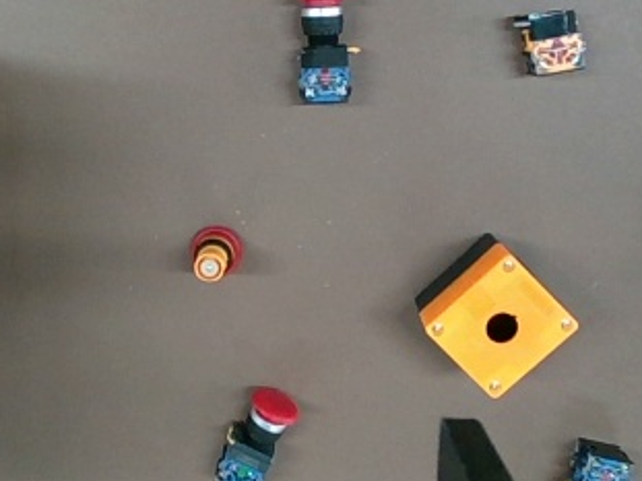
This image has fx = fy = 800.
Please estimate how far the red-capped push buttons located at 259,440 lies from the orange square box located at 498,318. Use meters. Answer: Around 0.203 m.
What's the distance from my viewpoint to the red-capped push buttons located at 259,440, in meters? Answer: That's 0.619 m.
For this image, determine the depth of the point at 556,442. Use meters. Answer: I'd estimate 0.646 m.
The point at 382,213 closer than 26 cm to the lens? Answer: no
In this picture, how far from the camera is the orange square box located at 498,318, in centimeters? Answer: The depth is 56.2 cm.
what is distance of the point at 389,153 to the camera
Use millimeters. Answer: Roughly 587 mm from the viewpoint.
